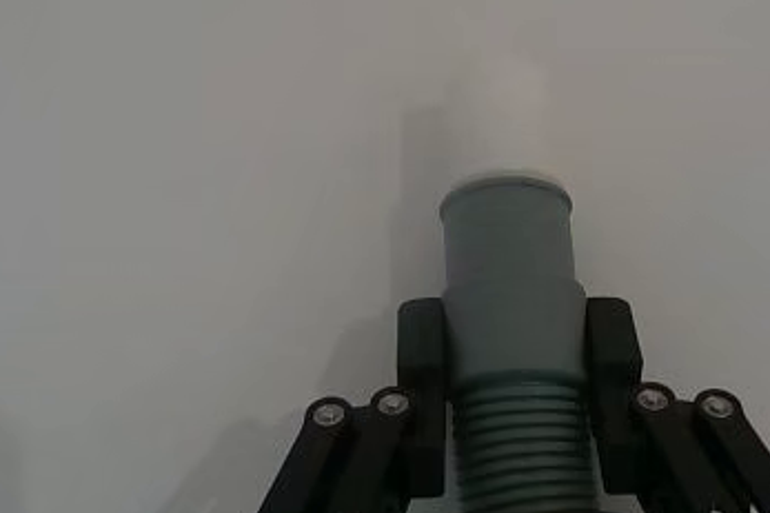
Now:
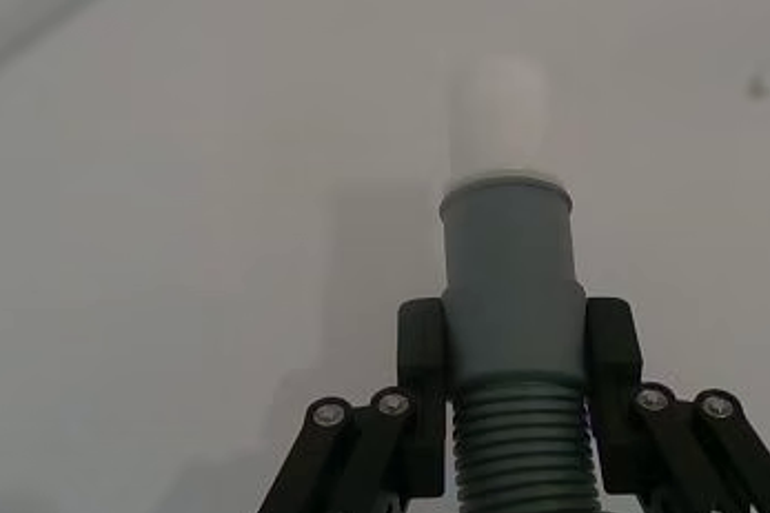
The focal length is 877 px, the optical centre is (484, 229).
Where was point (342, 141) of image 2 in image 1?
out of view
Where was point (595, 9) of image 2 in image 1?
out of view
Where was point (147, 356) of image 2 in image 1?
[118, 174]
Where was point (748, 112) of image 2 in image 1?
out of view
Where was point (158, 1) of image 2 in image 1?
out of view
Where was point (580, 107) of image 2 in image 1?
out of view
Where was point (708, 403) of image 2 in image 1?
on the gripper
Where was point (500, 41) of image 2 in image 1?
out of view
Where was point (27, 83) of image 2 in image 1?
out of view
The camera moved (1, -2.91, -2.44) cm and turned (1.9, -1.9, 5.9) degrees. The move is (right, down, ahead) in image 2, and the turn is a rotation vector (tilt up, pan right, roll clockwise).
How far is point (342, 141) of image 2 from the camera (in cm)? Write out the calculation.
In image 1: out of view, so can't triangulate
Depth by eye: about 23.8 cm
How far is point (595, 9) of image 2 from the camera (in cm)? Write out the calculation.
In image 1: out of view, so can't triangulate
Depth by eye: about 24.8 cm
